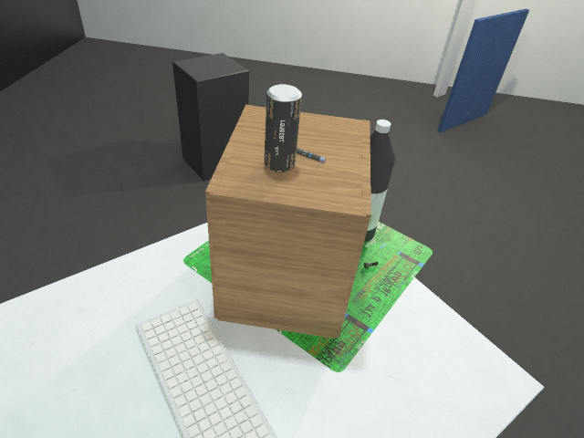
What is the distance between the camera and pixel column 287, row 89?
650 mm

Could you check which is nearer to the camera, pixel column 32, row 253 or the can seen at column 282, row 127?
the can seen at column 282, row 127

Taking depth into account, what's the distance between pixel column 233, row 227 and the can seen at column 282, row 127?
180 mm

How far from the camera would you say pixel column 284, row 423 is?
733 mm

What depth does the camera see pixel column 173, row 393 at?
740 mm

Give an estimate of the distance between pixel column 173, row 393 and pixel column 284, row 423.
196 mm

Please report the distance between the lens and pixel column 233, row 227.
702 mm

